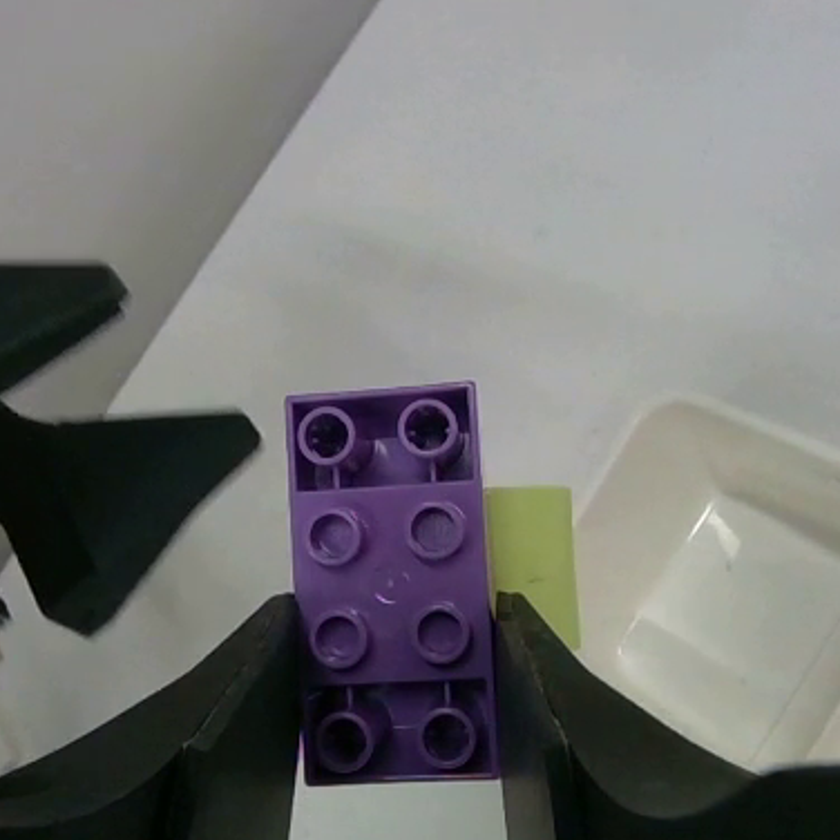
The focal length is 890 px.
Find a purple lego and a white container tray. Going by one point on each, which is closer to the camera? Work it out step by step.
Purple lego: pixel (387, 481), depth ≈ 14.7 cm
White container tray: pixel (798, 604), depth ≈ 28.9 cm
Compare the depths: 14.7 < 28.9
Answer: purple lego
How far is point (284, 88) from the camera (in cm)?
65.5
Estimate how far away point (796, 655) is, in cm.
28.4
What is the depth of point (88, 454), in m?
0.25
